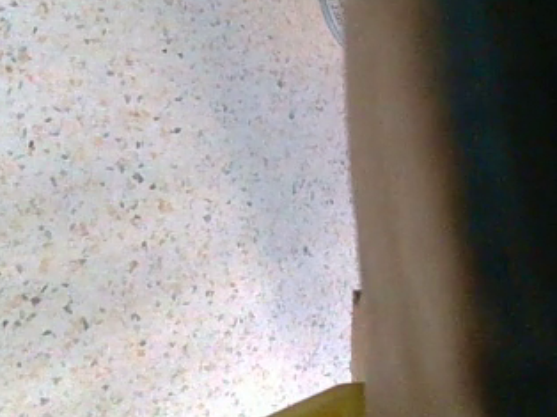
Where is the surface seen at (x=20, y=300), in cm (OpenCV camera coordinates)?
(-8.1, 2.9, 23.3)

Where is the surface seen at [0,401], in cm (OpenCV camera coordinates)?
(-8.4, 5.9, 22.8)

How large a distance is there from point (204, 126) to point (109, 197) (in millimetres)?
58

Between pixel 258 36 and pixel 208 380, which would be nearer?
pixel 208 380

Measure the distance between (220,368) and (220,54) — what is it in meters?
0.136

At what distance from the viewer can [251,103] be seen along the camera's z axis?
32.4 cm

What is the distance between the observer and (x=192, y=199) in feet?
0.961

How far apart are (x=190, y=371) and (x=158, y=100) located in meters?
0.110

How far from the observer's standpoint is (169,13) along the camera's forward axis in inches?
11.21

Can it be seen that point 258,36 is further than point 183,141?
Yes

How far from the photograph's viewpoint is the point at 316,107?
36.5cm

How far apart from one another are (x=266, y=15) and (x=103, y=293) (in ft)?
0.510

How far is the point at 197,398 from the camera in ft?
0.961

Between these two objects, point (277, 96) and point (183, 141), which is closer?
point (183, 141)

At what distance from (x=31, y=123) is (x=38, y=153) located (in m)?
0.010

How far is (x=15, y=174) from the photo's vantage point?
0.232 meters

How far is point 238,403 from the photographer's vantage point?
0.313m

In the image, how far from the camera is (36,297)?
0.780 ft

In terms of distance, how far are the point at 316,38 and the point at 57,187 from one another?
17.5cm

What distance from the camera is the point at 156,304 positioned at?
278 mm

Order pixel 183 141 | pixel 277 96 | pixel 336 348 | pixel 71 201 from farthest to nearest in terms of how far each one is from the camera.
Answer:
pixel 336 348 → pixel 277 96 → pixel 183 141 → pixel 71 201

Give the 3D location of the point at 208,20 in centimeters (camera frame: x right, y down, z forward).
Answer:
(-3.0, -8.1, 30.2)

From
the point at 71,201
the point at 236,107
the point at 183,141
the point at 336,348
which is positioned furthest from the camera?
the point at 336,348
